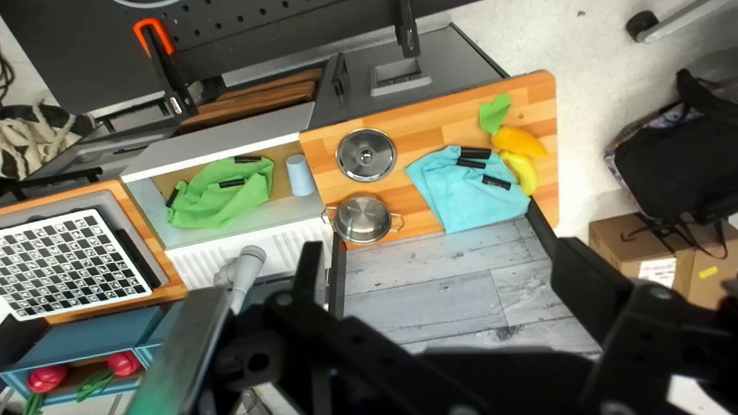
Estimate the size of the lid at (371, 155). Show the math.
Actual size ≈ 9.8 cm
Edges: (336, 155), (396, 155)
Apparent size = 396 − 336 = 60 px
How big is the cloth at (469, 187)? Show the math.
Actual size ≈ 15.1 cm
Edges: (444, 149), (492, 222)
Apparent size = √((492 − 444)² + (222 − 149)²) = 87 px
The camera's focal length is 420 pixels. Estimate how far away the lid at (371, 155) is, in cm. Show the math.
Depth = focal length × actual size ÷ apparent size = 420 × 9.8 ÷ 60 = 68.6 cm
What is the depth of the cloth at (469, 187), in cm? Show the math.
Depth = focal length × actual size ÷ apparent size = 420 × 15.1 ÷ 87 = 72.9 cm
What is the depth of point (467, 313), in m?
0.60
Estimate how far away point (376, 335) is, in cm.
9.2
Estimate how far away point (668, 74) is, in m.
1.18
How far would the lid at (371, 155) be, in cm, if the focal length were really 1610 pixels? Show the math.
Depth = focal length × actual size ÷ apparent size = 1610 × 9.8 ÷ 60 = 263.0 cm
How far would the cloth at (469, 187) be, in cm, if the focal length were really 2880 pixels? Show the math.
Depth = focal length × actual size ÷ apparent size = 2880 × 15.1 ÷ 87 = 499.9 cm
